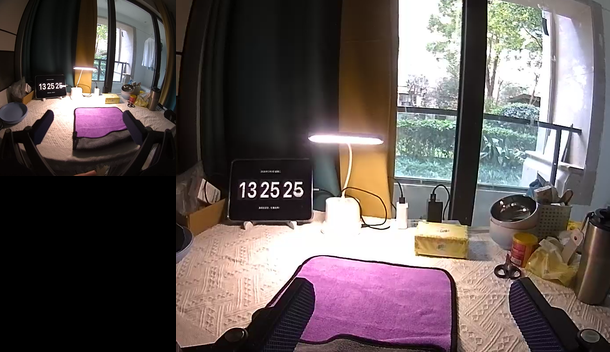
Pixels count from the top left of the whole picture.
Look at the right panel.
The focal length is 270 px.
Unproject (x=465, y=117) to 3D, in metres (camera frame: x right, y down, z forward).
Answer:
(0.215, -0.179, 0.787)

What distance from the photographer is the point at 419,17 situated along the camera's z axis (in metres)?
1.15

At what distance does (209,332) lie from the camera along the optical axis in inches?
11.32

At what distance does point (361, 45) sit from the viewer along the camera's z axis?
0.63 meters

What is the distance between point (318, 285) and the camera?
0.45 metres

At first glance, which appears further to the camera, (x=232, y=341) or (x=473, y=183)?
(x=473, y=183)

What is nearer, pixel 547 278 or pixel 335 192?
pixel 547 278

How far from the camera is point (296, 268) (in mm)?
505

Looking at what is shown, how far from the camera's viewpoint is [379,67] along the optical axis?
2.084 ft

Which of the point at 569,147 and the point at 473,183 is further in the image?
the point at 569,147

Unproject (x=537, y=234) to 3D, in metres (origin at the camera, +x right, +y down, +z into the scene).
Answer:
(0.356, 0.140, 0.592)

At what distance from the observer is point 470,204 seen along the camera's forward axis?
0.83 meters

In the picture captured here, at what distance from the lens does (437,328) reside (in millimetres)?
350

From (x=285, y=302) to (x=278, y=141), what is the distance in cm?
75.2

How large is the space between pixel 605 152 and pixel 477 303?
2.32 m

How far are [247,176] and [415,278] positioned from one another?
0.55 metres

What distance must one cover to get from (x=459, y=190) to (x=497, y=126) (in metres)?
1.78
